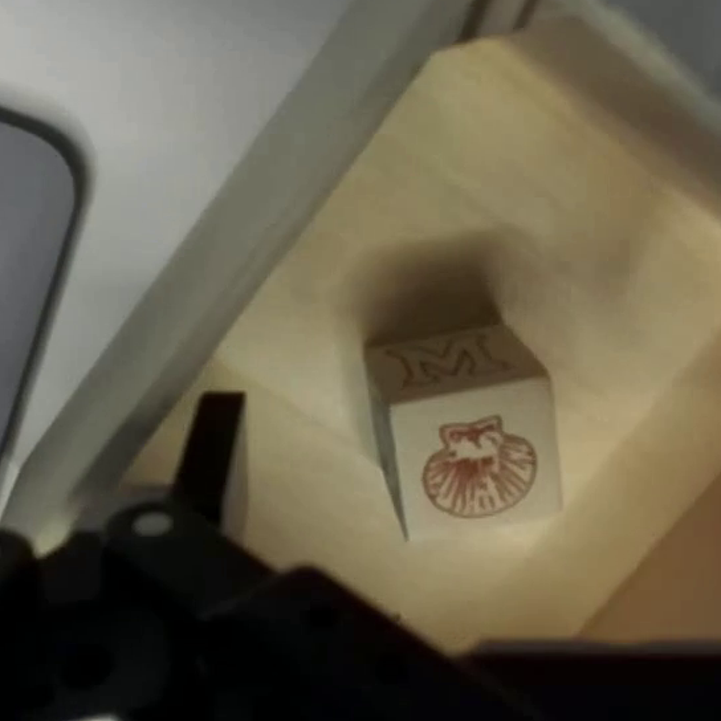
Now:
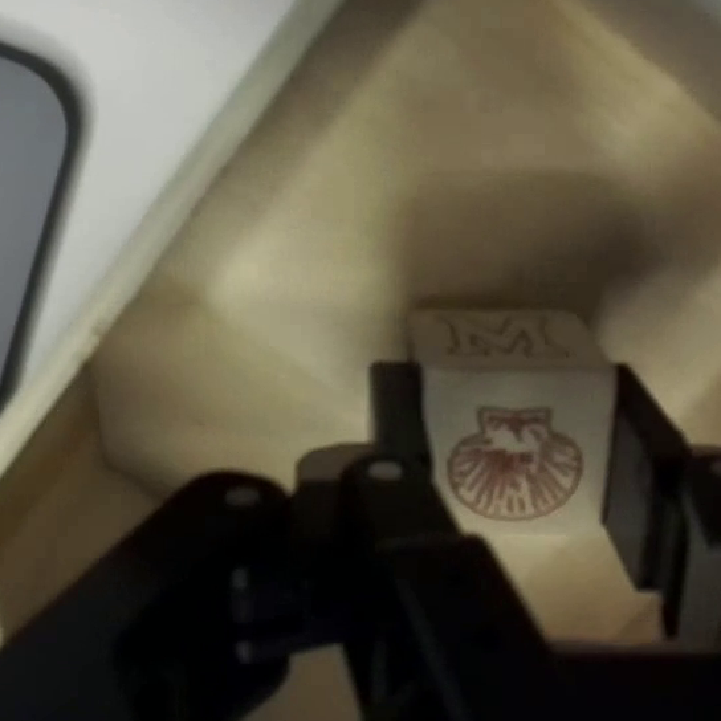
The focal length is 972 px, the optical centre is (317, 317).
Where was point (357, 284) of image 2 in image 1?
[343, 326]
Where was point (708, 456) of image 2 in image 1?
on the gripper
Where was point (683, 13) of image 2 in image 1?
[662, 104]
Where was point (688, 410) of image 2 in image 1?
[634, 426]
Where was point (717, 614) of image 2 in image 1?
on the gripper
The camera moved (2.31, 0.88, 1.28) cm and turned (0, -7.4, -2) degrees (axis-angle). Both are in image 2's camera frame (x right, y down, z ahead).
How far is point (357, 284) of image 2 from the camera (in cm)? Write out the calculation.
Same point in image 1: (343, 326)
Lens distortion: small
With the camera's turn undone = (343, 326) rotated by (0, 7.4, 2) degrees = (469, 329)
Shift in x = 469 - 357 = 112 px
Pixels from centre = 469 - 317 = 152 px
Depth = (focal length · move right - pixels from centre · move ahead) / shift = (972 · 2.31 - 152 · 1.28) / 112 = (2245.32 - 194.56) / 112 = 2050.76 / 112 = 18.3 cm
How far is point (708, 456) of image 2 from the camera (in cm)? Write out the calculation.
Same point in image 1: it moves with the camera, so can't triangulate
Depth ≈ 12.9 cm
